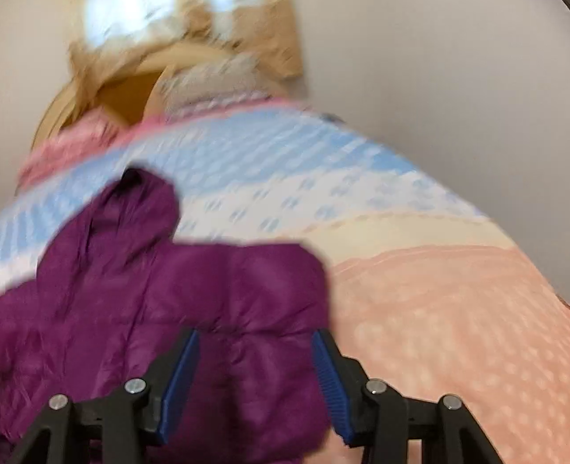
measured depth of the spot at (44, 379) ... 13 centimetres
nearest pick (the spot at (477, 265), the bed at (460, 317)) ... The bed at (460, 317)
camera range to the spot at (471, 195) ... 107 centimetres
